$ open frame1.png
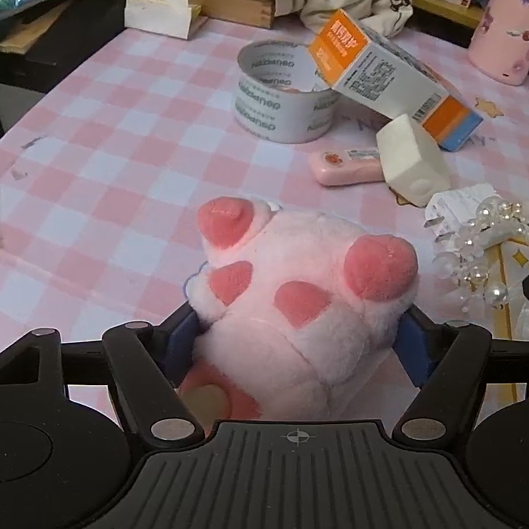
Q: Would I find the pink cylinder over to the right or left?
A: right
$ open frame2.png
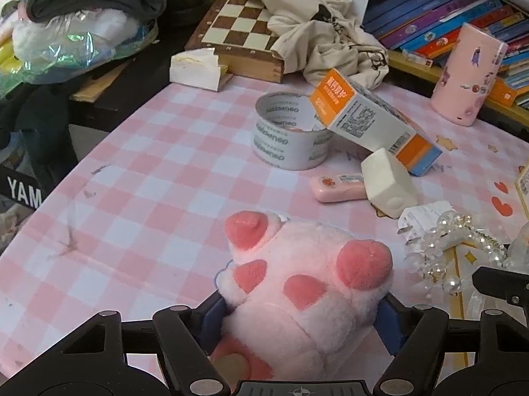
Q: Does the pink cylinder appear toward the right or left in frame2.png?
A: right
